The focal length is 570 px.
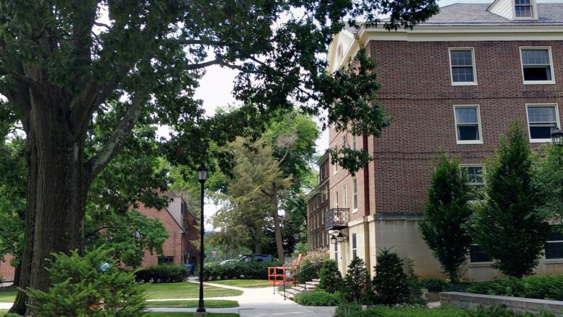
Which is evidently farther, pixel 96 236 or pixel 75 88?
pixel 96 236

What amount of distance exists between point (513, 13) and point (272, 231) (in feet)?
112

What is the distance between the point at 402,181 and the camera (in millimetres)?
23844

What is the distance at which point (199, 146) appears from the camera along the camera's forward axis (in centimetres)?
1792

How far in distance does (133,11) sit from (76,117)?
11.4ft

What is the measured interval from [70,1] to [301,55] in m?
5.63

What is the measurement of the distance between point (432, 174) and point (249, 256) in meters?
30.5

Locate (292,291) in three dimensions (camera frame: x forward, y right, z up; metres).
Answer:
(26.61, 0.49, -6.22)

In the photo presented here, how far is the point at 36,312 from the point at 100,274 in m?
1.18

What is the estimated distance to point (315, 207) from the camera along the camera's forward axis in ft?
170

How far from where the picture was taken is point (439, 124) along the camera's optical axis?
24516mm

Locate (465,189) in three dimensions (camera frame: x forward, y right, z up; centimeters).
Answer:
(2142, 690, -115)

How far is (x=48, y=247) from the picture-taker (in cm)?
1156

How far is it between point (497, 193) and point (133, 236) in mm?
26941

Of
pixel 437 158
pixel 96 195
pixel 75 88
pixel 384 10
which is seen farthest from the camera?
pixel 437 158

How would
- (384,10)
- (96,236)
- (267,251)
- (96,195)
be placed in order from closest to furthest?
(384,10) < (96,195) < (96,236) < (267,251)

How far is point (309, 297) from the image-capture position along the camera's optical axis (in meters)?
20.8

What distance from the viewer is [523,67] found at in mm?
24984

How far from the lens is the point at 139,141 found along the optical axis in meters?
19.0

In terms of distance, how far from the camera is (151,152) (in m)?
18.9

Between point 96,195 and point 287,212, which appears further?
point 287,212

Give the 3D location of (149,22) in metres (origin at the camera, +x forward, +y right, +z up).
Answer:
(10.70, -2.48, 2.54)

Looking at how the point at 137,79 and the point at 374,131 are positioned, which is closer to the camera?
the point at 137,79
